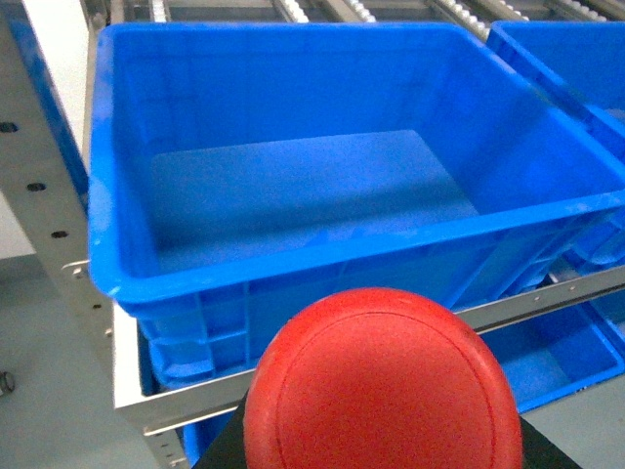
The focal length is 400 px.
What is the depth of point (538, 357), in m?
0.974
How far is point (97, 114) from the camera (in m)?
0.314
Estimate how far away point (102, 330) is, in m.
0.443
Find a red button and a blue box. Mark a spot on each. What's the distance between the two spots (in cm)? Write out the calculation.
Red button: pixel (383, 392), depth ≈ 6.5 cm
Blue box: pixel (293, 264), depth ≈ 23.7 cm
Difference in the image plane ≈ 2.9 cm
Depth difference = 23.7 − 6.5 = 17.2 cm
Total distance = √(difference in the image plane² + depth difference²) = √(2.9² + 17.2²) = 17.4 cm
